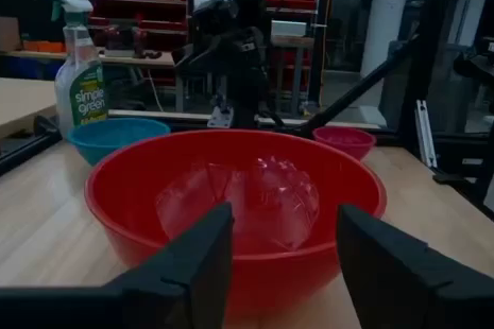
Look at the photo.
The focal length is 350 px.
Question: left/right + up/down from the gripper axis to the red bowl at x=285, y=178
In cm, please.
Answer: 1.7 to the right; 10.0 down

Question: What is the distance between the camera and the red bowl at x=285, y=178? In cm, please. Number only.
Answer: 40.0

